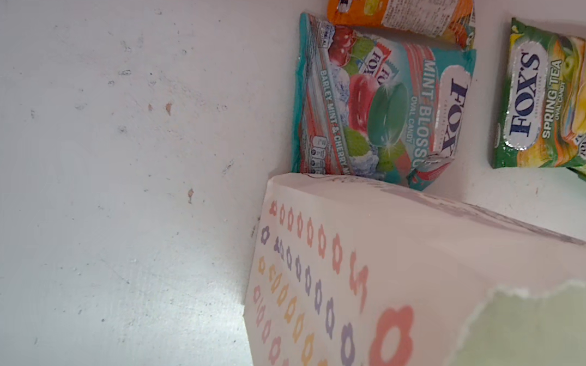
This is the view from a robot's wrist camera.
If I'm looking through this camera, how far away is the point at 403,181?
0.306 metres
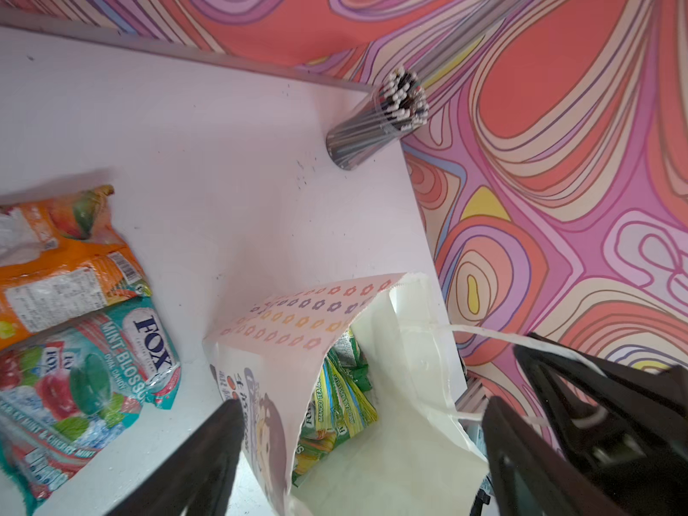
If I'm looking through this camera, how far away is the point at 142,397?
0.306 metres
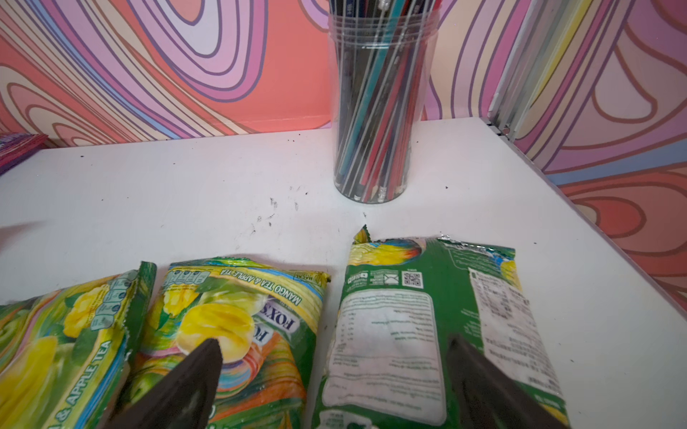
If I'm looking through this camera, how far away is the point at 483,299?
0.145 metres
